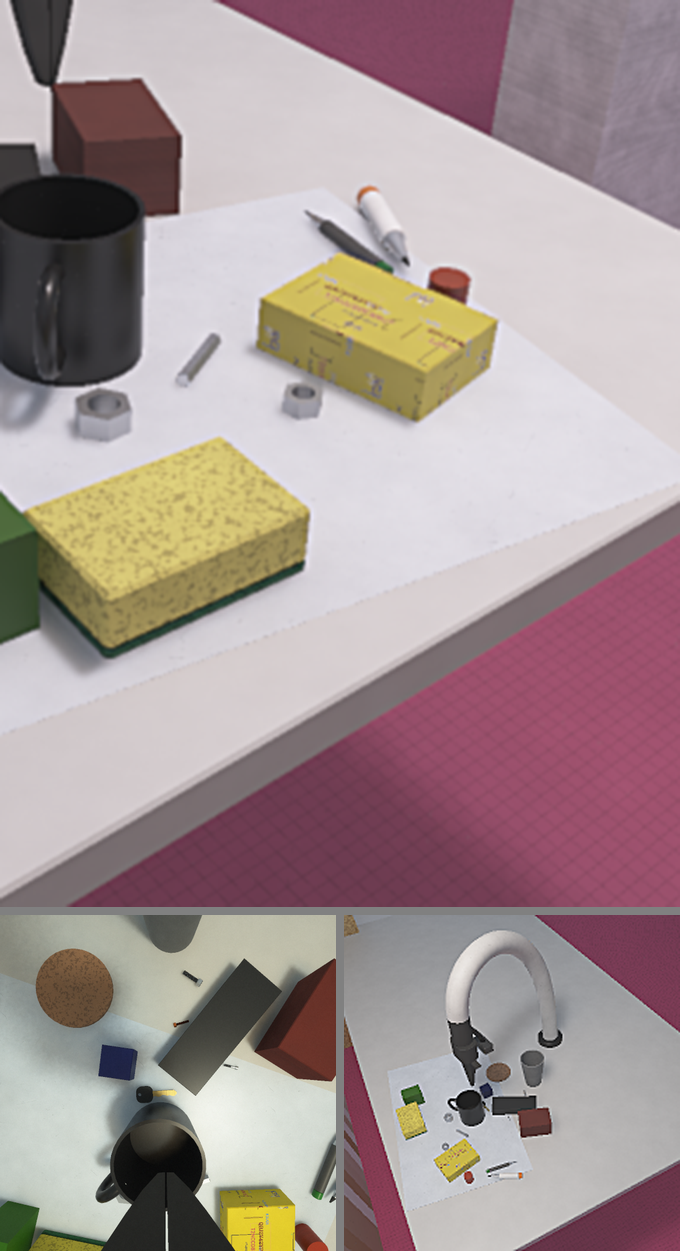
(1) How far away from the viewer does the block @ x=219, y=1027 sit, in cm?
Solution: 21.9 centimetres.
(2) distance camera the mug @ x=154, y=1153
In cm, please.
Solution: 25.3 centimetres.
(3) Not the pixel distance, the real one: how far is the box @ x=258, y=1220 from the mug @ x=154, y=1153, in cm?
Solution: 13.2 centimetres.
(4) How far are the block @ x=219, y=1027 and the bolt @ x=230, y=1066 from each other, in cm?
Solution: 5.1 centimetres.
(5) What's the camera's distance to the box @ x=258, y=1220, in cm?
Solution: 23.0 centimetres.
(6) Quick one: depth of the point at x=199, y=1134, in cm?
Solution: 25.6 centimetres.
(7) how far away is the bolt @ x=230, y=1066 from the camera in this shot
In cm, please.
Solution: 24.7 centimetres.
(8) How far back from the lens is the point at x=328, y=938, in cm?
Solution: 24.2 centimetres.
